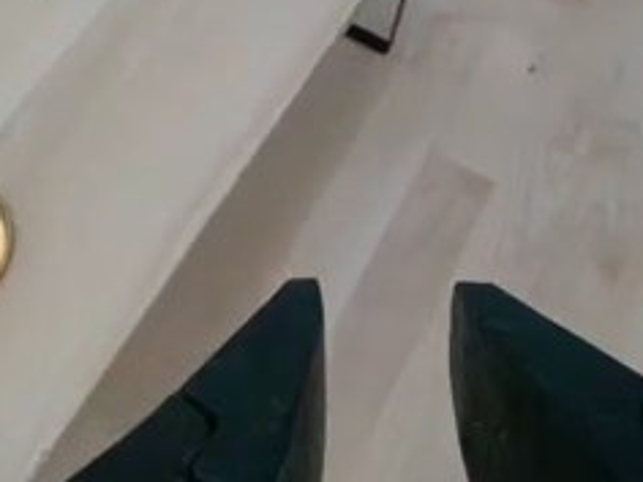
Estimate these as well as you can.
Estimate depth: pixel x=238, y=83. Give it in inches. Roughly is fine.
17 inches
distance from camera to pixel x=91, y=39? Give it in inches. Roughly is fine.
17 inches
How far does pixel x=189, y=183 sit from pixel x=238, y=83? Give it in inches. Roughly is fine.
2 inches
which one closer to camera, pixel x=145, y=445 or pixel x=189, y=183?
pixel x=145, y=445
I wonder if pixel x=61, y=34 is further away from the camera than pixel x=573, y=295.
no
Find the distance between pixel x=14, y=145 and the camera. Give it in inches. Roughly is fine.
16 inches
